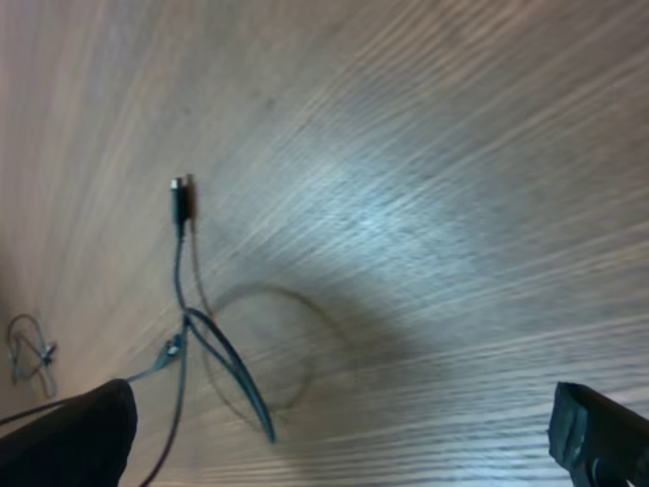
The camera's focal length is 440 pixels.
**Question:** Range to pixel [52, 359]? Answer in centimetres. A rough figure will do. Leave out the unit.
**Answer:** 73

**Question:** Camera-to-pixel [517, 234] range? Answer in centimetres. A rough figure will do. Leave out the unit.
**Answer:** 15

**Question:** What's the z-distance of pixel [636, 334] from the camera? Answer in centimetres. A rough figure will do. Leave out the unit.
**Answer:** 13

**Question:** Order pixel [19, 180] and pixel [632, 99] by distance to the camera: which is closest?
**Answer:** pixel [632, 99]

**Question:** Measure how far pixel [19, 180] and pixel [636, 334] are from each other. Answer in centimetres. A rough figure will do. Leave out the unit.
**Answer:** 67

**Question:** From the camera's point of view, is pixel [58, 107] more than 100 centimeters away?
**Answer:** no

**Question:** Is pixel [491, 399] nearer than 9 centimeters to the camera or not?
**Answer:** no

